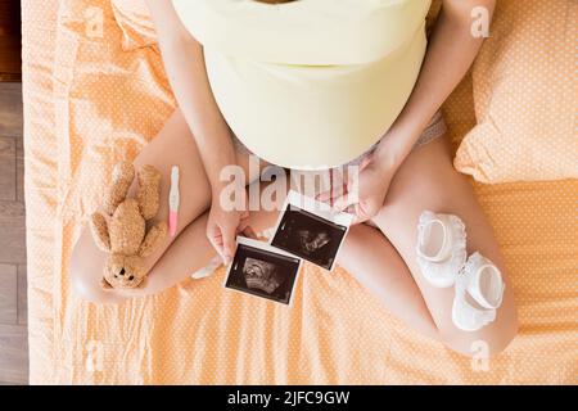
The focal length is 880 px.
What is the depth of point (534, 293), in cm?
142.3
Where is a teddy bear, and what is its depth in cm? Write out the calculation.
Pixel: (127, 226)
Edges: (120, 288), (132, 166)
Size in pixels = sqrt((132 - 120)**2 + (288 - 166)**2) = 123 px
Real size ~ 18.4 cm
Depth = focal length * real size / size in pixels = 880 * 18.4 / 123 = 131.6 cm
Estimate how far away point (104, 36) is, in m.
1.485
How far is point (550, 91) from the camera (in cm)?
126.7
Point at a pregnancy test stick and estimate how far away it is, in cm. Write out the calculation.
Pixel: (174, 202)
Edges: (172, 235), (175, 166)
Size in pixels = sqrt((175 - 172)**2 + (235 - 166)**2) = 69 px
Real size ~ 10.7 cm
Depth = focal length * real size / size in pixels = 880 * 10.7 / 69 = 136.5 cm
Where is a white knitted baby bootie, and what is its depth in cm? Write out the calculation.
Pixel: (478, 293)
Edges: (469, 330), (484, 257)
Size in pixels = sqrt((484 - 469)**2 + (330 - 257)**2) = 75 px
Real size ~ 11.2 cm
Depth = focal length * real size / size in pixels = 880 * 11.2 / 75 = 131.4 cm
